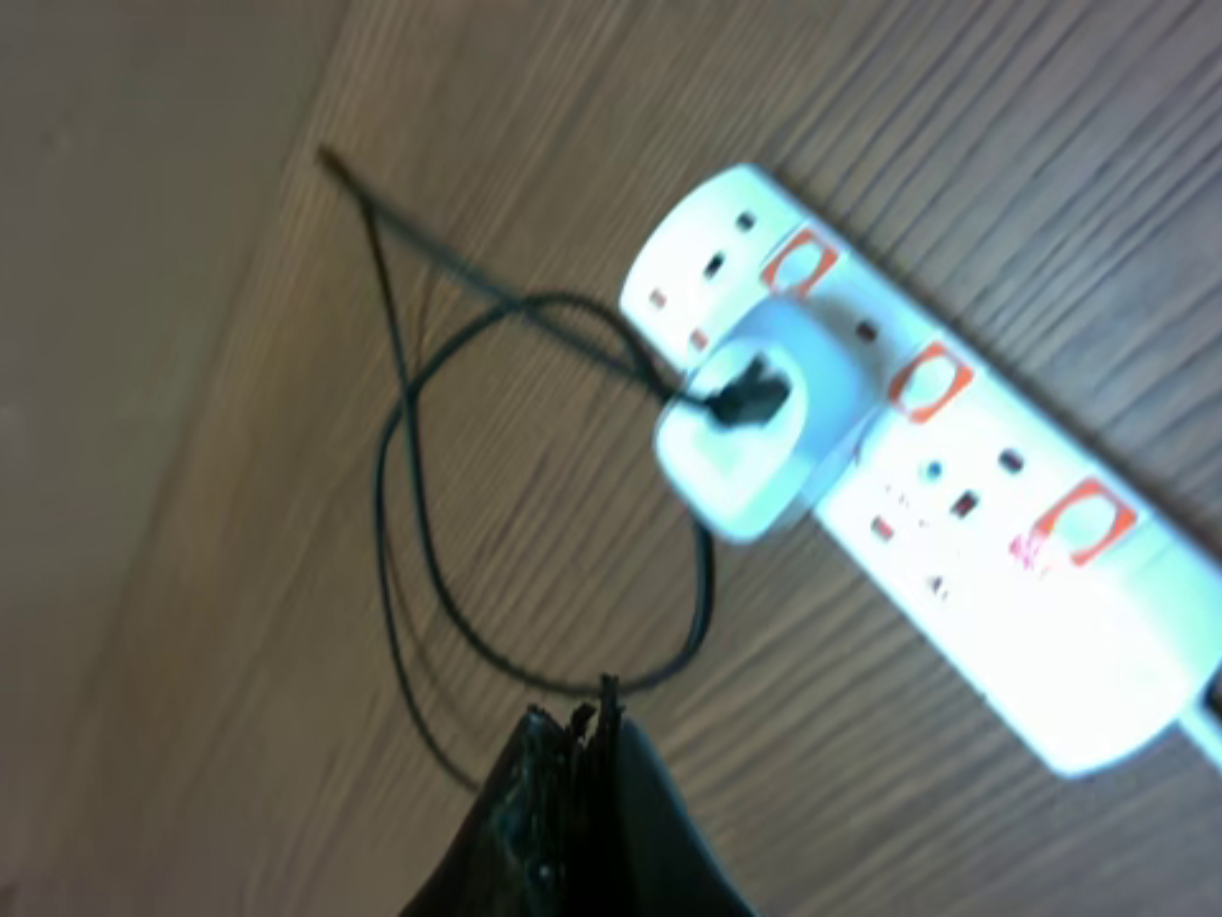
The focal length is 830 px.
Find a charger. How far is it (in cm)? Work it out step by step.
Position in the image: (749, 472)
Endpoints: (687, 500), (847, 340)
Apparent size = sqrt((847 - 687)^2 + (500 - 340)^2) = 226 px
Physical size: about 6.6 cm
Depth = focal length * physical size / apparent size = 830 * 6.6 / 226 = 24.2 cm
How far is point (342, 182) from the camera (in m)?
0.44
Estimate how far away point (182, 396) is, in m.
0.57
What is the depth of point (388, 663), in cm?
45.3
